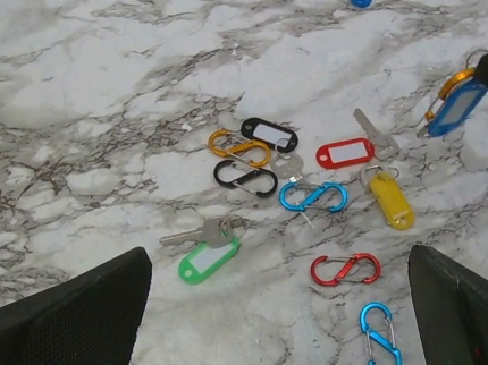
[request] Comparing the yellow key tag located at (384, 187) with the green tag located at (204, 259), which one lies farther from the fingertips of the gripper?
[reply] the yellow key tag
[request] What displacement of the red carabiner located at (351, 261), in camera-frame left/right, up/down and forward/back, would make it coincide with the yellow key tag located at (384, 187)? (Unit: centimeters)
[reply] right: 2.9 cm, then up: 5.4 cm, then forward: 2.5 cm
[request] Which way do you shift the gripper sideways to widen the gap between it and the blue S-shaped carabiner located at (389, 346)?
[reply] left
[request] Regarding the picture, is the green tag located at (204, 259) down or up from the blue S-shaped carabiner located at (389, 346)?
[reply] up
